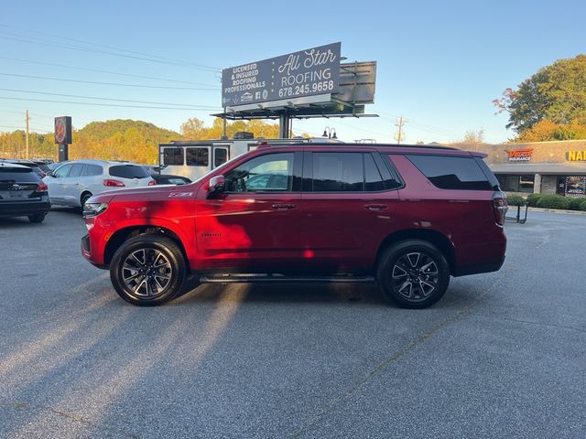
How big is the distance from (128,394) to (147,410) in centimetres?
29

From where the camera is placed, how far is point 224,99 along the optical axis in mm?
30719

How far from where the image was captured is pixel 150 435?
2.69 m

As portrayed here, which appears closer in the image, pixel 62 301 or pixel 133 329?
pixel 133 329

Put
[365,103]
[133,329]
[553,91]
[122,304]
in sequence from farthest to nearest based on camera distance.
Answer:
[553,91] → [365,103] → [122,304] → [133,329]

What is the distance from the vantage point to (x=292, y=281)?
525 centimetres

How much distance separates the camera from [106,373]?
3.49 metres

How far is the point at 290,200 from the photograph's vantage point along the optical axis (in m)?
5.13

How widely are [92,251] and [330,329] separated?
301 centimetres

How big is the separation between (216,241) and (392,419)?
2.91 m

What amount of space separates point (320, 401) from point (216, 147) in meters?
14.9

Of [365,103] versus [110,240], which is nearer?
[110,240]

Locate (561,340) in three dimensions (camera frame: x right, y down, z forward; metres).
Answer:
(2.65, 1.20, 4.38)

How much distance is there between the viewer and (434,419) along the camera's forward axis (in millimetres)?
2926

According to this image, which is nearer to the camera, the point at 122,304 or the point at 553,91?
the point at 122,304

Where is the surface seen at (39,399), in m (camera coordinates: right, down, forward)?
(-1.76, 1.25, 3.09)

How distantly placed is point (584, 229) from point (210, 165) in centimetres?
1347

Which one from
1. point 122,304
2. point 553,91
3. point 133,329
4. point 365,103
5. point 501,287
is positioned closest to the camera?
point 133,329

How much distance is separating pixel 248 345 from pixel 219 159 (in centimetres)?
1374

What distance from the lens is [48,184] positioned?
14.0 m

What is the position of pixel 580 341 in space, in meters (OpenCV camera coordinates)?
(2.82, 1.20, 4.36)

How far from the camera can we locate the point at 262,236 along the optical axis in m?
5.14

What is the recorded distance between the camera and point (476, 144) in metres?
41.8
